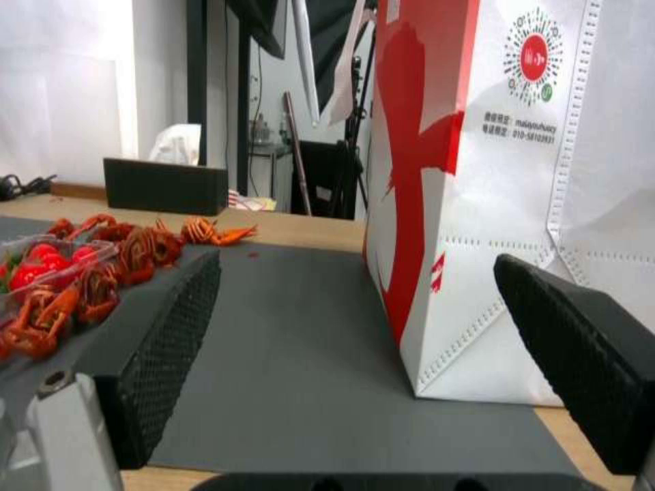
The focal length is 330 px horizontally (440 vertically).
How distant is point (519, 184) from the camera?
0.711 ft

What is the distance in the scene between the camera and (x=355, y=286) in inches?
16.78

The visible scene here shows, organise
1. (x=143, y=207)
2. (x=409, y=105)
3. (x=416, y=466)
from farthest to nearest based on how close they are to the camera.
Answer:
(x=143, y=207) > (x=409, y=105) > (x=416, y=466)

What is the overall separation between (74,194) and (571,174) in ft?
3.02

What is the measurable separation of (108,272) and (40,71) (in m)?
0.67

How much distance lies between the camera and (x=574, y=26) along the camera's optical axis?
0.657 ft

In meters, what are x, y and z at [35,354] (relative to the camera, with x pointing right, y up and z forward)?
(-0.225, -0.064, 0.251)

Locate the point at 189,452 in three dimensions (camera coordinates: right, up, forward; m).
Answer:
(-0.081, -0.090, 0.190)

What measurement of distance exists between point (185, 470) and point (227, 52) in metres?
1.20

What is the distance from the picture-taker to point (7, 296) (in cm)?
26.6

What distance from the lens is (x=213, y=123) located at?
1.12 m

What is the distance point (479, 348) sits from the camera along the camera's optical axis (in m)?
0.24

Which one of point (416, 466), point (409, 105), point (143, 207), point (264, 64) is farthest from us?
point (264, 64)

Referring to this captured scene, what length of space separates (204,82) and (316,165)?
75.20 inches

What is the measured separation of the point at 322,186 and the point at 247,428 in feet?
8.67

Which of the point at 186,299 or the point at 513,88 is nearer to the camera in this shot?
the point at 186,299

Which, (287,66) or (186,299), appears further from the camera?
(287,66)

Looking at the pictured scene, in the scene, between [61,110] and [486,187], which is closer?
[486,187]

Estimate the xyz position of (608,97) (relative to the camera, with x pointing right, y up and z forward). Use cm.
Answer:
(17.8, 7.0, 20.7)

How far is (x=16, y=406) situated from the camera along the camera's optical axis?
21.9cm

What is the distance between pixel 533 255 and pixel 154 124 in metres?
0.90

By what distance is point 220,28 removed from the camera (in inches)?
42.94

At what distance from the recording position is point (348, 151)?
2183 mm
